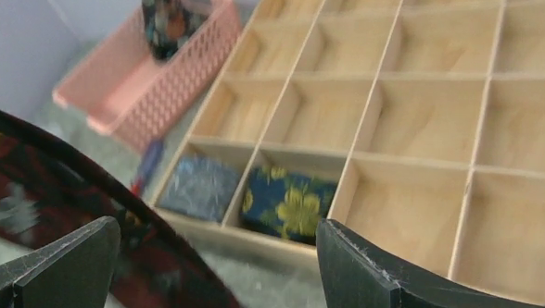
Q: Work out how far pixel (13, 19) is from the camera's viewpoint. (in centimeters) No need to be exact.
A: 80
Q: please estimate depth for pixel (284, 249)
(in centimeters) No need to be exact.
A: 39
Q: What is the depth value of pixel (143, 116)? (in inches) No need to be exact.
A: 23
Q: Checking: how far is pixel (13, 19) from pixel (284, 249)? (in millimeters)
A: 787
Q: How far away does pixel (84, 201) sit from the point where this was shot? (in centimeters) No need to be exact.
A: 27
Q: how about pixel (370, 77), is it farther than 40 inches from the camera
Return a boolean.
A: False
